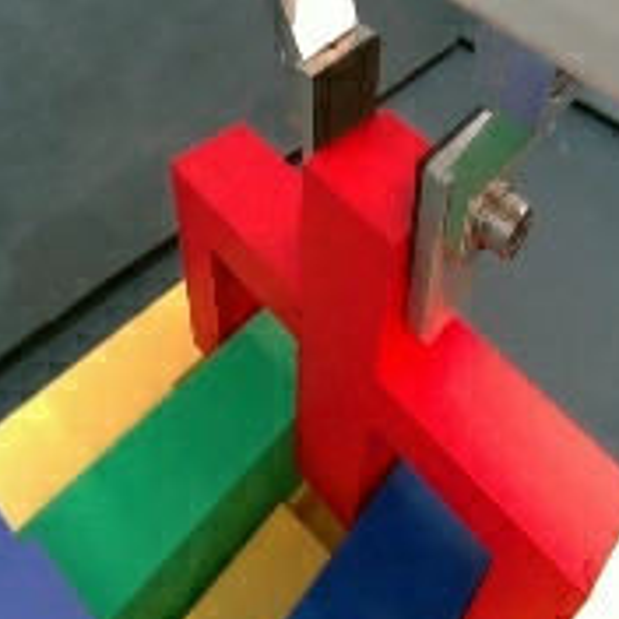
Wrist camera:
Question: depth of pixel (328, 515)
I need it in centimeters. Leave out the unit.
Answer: 21.5

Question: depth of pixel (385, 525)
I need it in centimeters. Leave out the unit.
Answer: 16.2

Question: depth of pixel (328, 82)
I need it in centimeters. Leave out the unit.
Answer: 12.4

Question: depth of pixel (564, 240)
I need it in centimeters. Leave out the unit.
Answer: 38.7

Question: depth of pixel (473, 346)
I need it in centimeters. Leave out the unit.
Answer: 14.2

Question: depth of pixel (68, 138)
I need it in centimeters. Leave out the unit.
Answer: 33.2

